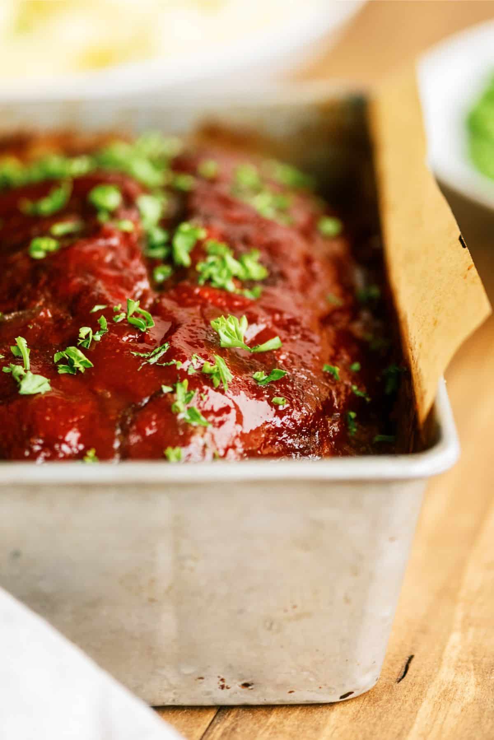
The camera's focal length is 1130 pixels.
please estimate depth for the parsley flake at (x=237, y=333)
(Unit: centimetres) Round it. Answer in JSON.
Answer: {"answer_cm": 31}
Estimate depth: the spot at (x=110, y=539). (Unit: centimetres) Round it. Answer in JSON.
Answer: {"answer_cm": 27}
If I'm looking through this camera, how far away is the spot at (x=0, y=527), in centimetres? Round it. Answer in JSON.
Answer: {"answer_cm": 27}
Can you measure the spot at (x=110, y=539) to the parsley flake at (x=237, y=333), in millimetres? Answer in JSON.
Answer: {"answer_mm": 74}
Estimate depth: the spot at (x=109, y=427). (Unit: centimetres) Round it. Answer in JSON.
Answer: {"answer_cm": 29}
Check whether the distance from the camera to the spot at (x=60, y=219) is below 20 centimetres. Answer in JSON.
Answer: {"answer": false}
